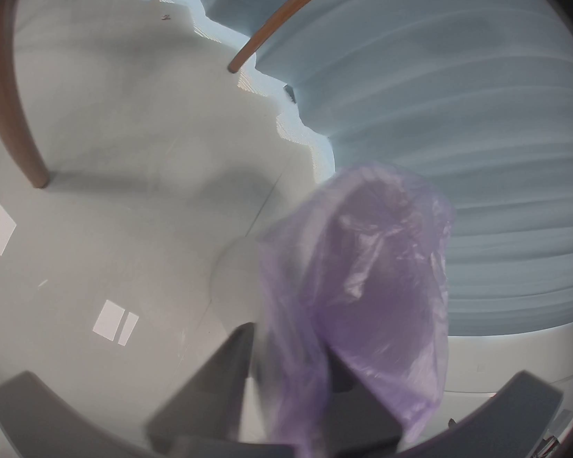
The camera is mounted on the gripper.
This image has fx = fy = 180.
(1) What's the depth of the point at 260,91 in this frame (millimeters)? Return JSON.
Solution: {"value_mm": 392}
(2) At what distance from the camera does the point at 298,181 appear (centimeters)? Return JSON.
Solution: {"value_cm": 44.8}
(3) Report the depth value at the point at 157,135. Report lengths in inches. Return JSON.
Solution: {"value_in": 8.3}
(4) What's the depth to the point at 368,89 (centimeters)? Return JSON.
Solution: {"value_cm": 31.3}
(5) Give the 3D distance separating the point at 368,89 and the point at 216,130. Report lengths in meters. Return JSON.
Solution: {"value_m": 0.331}
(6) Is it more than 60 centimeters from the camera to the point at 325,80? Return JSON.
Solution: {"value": false}
